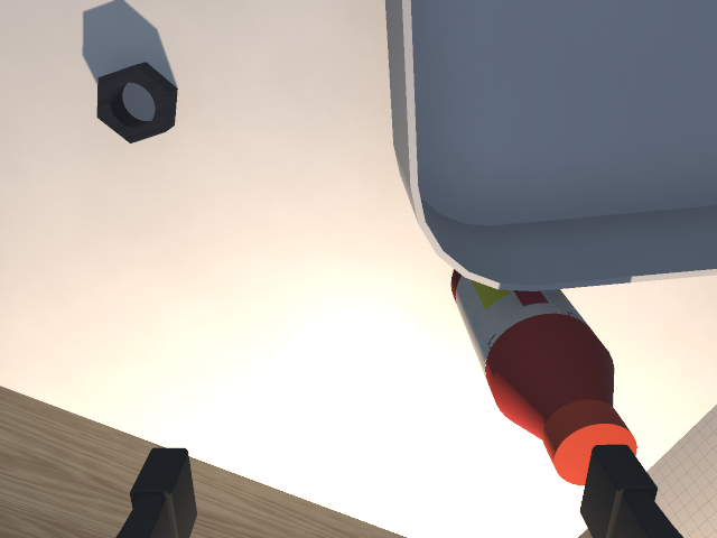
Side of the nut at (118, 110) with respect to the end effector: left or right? left
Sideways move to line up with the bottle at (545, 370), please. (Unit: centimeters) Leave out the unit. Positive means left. -6.6
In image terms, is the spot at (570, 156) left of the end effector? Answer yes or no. no
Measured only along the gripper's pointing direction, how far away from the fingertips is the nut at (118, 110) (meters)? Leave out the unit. 0.162
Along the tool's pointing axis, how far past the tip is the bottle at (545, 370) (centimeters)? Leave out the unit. 7.0
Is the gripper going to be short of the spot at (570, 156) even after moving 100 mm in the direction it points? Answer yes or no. yes
